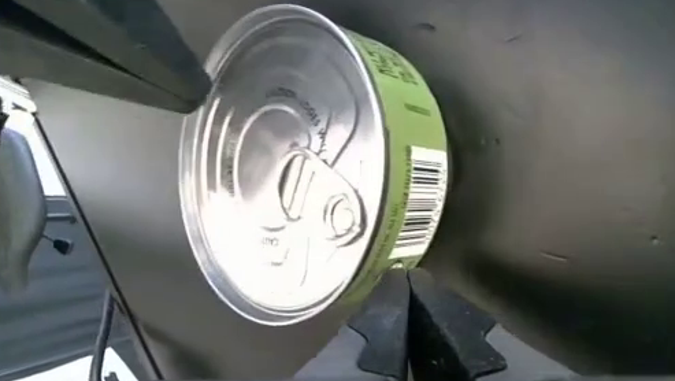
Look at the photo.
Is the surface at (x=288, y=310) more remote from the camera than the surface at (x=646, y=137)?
Yes.
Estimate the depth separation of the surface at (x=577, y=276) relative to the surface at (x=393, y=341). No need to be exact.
~3 cm.
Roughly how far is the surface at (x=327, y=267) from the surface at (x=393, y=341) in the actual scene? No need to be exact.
~5 cm.
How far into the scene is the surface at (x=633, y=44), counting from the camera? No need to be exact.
~9 cm.
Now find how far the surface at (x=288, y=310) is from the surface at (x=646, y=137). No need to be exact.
~10 cm.
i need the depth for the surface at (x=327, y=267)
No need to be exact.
~11 cm.
